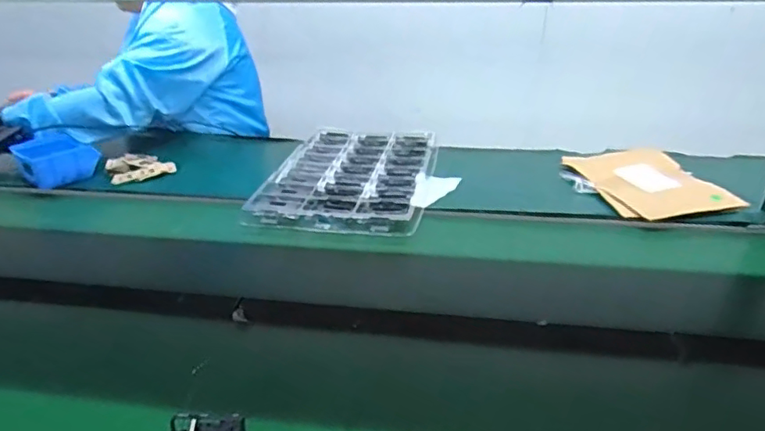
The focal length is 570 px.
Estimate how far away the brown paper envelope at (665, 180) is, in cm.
103.8
